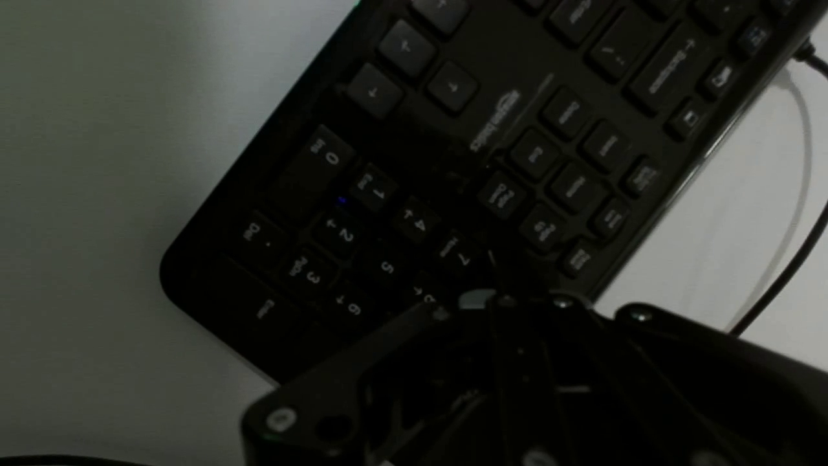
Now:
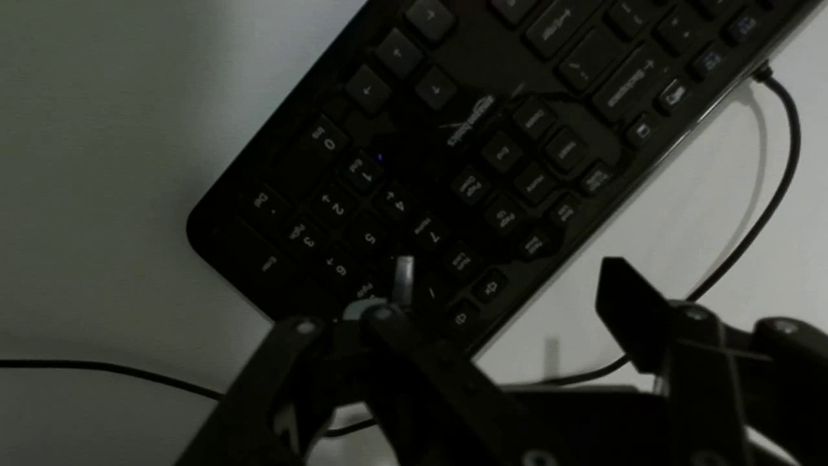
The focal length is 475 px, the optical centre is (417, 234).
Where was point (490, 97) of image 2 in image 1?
[515, 92]
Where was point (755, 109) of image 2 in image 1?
[795, 93]
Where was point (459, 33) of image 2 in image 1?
[474, 22]
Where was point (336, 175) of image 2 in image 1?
[341, 194]
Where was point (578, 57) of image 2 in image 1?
[611, 40]
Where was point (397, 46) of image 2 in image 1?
[405, 39]
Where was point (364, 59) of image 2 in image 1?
[367, 57]
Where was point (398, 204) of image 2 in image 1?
[418, 224]
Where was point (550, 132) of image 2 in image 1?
[587, 127]
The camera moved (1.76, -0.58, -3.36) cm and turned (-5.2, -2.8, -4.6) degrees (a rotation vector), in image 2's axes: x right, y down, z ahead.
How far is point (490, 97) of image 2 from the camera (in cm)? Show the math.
Match in image 1: (515, 92)
Lens distortion: small
With the camera's turn undone = (515, 92) rotated by (5.2, 2.8, 4.6) degrees = (556, 51)
Shift in x = 556 - 490 = 66 px
Pixels from centre = 556 - 417 = 139 px
Depth = (focal length × move right - pixels from centre × move ahead) / shift = (475 × 1.76 - 139 × (-3.36)) / 66 = (836 - (-467.04)) / 66 = 1303.04 / 66 = 19.7 cm
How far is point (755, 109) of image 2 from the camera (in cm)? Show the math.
Match in image 1: (795, 93)
Lens distortion: small
With the camera's turn undone = (795, 93) rotated by (5.2, 2.8, 4.6) degrees = (860, 72)
Shift in x = 860 - 755 = 105 px
Pixels from centre = 860 - 417 = 443 px
Depth = (focal length × move right - pixels from centre × move ahead) / shift = (475 × 1.76 - 443 × (-3.36)) / 105 = (836 - (-1488.48)) / 105 = 2324.48 / 105 = 22.1 cm
